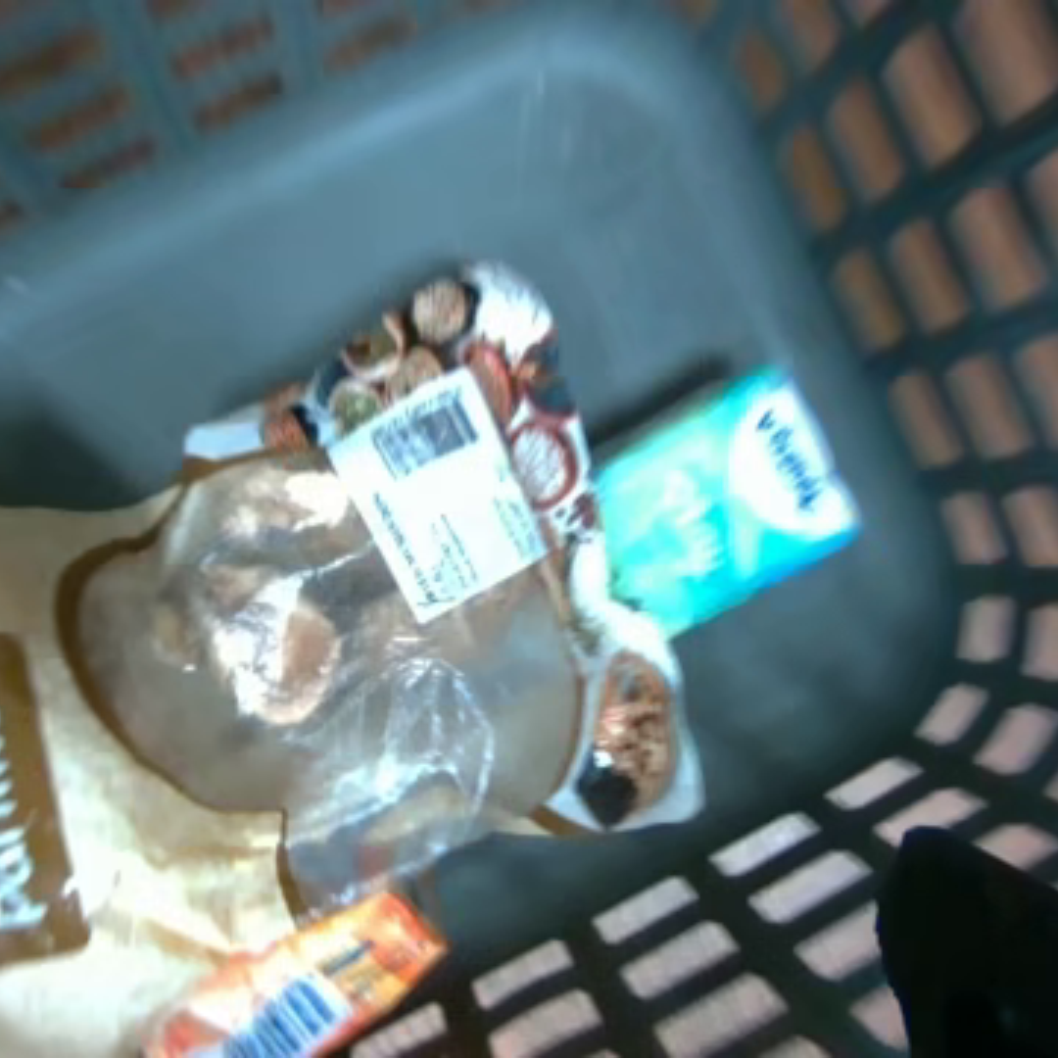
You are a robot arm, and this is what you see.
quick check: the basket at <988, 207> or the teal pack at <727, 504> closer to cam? That would be the basket.
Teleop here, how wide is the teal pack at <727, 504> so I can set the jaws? That'd be about 0.065 metres.
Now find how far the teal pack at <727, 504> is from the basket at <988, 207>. Roughly 0.088 metres in a straight line.
